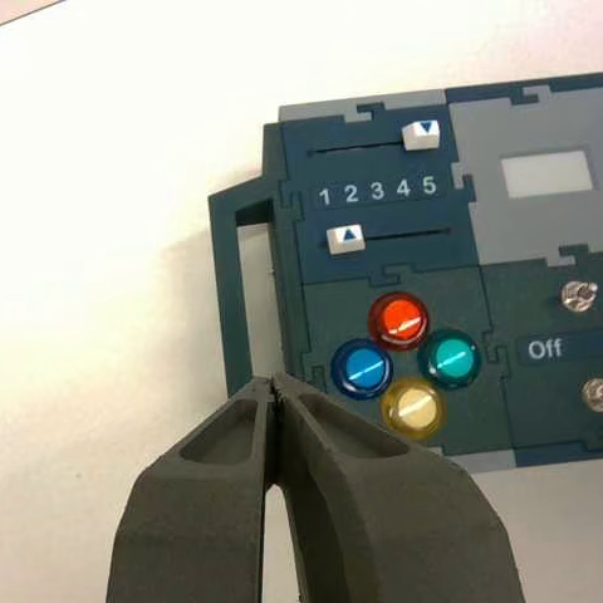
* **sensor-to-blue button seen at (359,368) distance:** 11 in
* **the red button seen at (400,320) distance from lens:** 11 in
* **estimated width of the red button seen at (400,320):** 1 in
